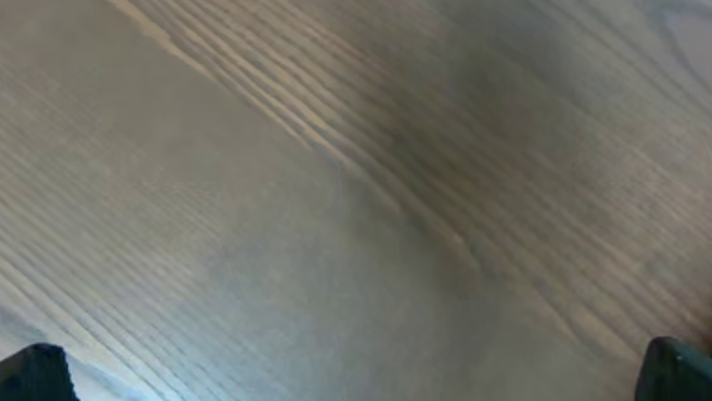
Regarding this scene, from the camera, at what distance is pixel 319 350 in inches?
14.91

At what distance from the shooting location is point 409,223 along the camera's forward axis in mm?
401

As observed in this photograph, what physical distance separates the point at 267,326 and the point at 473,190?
0.164 m

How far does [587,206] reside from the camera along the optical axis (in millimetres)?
419

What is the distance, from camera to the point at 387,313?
1.273 ft

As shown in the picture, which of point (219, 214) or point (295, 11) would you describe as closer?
point (219, 214)

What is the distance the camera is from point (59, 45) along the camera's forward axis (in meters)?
0.398

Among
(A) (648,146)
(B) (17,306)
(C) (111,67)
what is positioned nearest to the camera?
(B) (17,306)

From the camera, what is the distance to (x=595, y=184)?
1.387 feet

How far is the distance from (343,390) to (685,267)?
24.9cm

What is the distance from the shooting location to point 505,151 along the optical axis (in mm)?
420

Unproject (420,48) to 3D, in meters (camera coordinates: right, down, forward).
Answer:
(0.046, -0.110, 0.428)

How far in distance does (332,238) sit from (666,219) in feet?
0.774

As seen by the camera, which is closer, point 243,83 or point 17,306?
point 17,306

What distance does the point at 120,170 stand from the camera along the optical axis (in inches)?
15.18

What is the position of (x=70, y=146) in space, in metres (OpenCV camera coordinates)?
(-0.188, -0.036, 0.385)

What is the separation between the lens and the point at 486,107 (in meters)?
0.425

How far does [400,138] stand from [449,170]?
0.040 m

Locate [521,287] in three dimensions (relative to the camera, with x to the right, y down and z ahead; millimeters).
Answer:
(109, 57, 402)

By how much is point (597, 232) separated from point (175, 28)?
1.067 ft

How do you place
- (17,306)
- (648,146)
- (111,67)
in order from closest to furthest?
(17,306), (111,67), (648,146)

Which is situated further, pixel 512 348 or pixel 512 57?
pixel 512 57

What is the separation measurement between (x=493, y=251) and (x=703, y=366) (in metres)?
0.323
